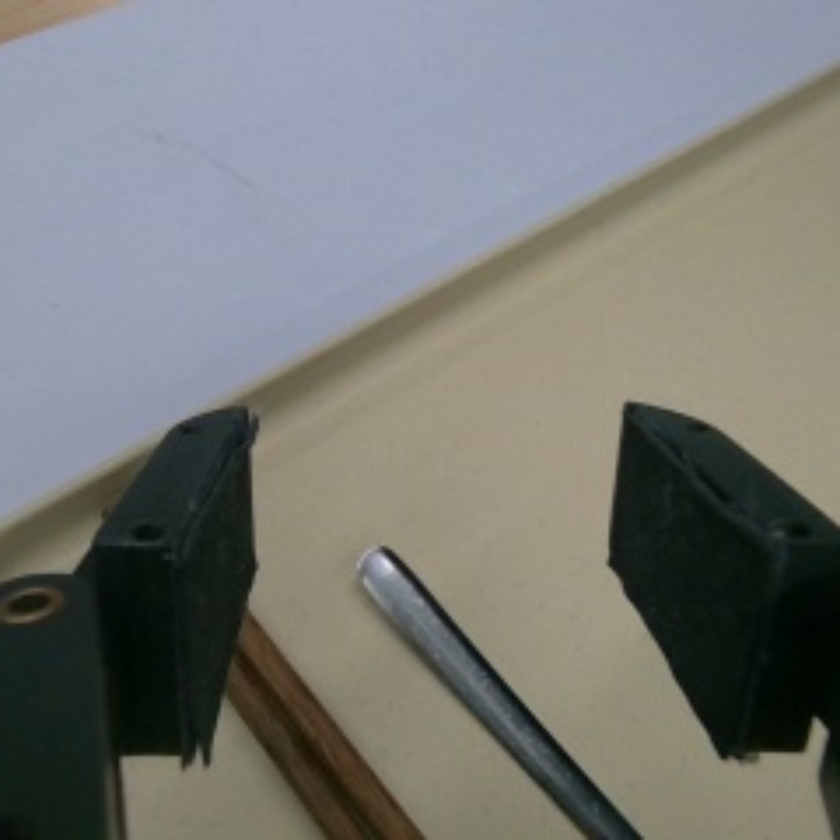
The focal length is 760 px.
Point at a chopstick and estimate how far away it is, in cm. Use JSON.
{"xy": [306, 736], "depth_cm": 14.3}
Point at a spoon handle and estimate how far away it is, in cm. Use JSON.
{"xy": [439, 638], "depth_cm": 15.7}
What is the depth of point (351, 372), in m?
0.20
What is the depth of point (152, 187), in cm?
25.1
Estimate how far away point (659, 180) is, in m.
0.24
